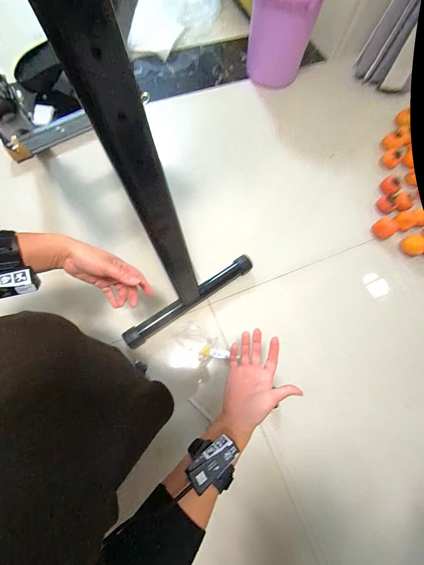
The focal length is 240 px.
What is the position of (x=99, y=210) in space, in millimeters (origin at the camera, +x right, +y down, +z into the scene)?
(-372, -239, 792)

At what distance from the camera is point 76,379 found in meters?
0.348

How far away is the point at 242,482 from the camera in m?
0.817

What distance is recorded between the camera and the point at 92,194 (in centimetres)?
78.1

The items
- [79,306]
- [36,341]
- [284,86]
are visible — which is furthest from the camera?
[284,86]

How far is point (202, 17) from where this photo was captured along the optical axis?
3.203 feet

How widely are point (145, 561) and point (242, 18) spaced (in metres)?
1.639

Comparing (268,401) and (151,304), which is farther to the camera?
(151,304)

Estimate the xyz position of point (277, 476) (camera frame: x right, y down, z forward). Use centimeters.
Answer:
(21.9, 64.9, 80.3)

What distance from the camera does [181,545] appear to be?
0.296m

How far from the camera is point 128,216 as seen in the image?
0.781 metres

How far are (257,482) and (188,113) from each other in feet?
4.493

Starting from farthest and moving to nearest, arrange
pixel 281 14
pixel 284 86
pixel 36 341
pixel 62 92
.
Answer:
pixel 284 86, pixel 62 92, pixel 281 14, pixel 36 341

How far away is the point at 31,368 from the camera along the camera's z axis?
0.337 metres

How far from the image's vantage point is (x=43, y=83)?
78.7 centimetres

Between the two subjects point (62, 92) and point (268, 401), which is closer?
point (268, 401)

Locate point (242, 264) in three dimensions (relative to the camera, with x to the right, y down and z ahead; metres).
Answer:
(0.081, -0.047, 0.638)

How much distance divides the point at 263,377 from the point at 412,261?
2.163 feet

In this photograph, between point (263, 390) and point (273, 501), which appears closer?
point (263, 390)

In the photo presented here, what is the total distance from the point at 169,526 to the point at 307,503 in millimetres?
643

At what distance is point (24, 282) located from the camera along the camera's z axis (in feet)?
1.076

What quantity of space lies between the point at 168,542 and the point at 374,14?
1.587m

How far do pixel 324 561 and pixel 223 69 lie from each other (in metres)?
1.593
